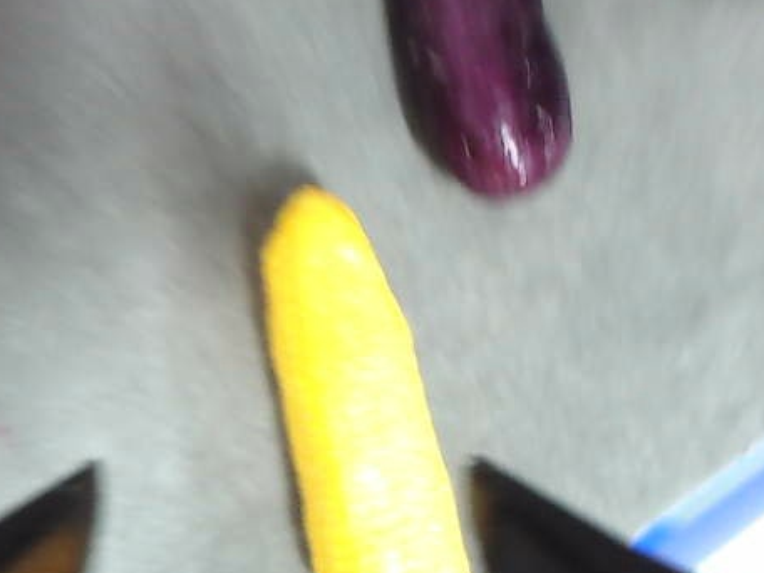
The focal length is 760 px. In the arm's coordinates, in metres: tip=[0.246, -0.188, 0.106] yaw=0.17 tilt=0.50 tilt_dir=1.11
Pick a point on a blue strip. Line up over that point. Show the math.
Blue strip: at (744, 498)
Spot straight below the gripper: (186, 437)
Gap right in the image: about 0.217 m
Gap up in the image: about -0.031 m
Image right, in the arm's axes = (cos(yaw), sin(yaw)) = (cos(0.17), sin(0.17)) = (0.986, 0.169)
Image up, in the arm's axes = (-sin(yaw), cos(yaw)) = (-0.169, 0.986)
Move = gap right * image right + gap up * image up = 0.217 * (0.986, 0.169) + (-0.031) * (-0.169, 0.986) = (0.219, 0.006) m
Goal = tip + move = (0.246, -0.188) + (0.219, 0.006) = (0.465, -0.182) m
Distance to move = sqrt(0.219^2 + 0.006^2) = 0.219 m
Already lined up (within 0.02 m)? 0.219 >= 0.02, so no
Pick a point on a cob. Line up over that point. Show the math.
Cob: at (361, 414)
Spot straight below the gripper: (186, 437)
Gap right in the image: about 0.041 m
Gap up in the image: about 0.007 m
Image right, in the arm's axes = (cos(yaw), sin(yaw)) = (cos(0.17), sin(0.17)) = (0.986, 0.169)
Image up, in the arm's axes = (-sin(yaw), cos(yaw)) = (-0.169, 0.986)
Move = gap right * image right + gap up * image up = 0.041 * (0.986, 0.169) + 0.007 * (-0.169, 0.986) = (0.039, 0.014) m
Goal = tip + move = (0.246, -0.188) + (0.039, 0.014) = (0.285, -0.174) m
Distance to move = sqrt(0.039^2 + 0.014^2) = 0.041 m
Already lined up (within 0.02 m)? 0.041 >= 0.02, so no
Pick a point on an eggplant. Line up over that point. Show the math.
Eggplant: at (473, 56)
Spot straight below the gripper: (186, 437)
Gap right in the image: about 0.078 m
Gap up in the image: about 0.109 m
Image right, in the arm's axes = (cos(yaw), sin(yaw)) = (cos(0.17), sin(0.17)) = (0.986, 0.169)
Image up, in the arm's axes = (-sin(yaw), cos(yaw)) = (-0.169, 0.986)
Move = gap right * image right + gap up * image up = 0.078 * (0.986, 0.169) + 0.109 * (-0.169, 0.986) = (0.058, 0.121) m
Goal = tip + move = (0.246, -0.188) + (0.058, 0.121) = (0.304, -0.067) m
Distance to move = sqrt(0.058^2 + 0.121^2) = 0.134 m
Already lined up (within 0.02 m)? 0.134 >= 0.02, so no
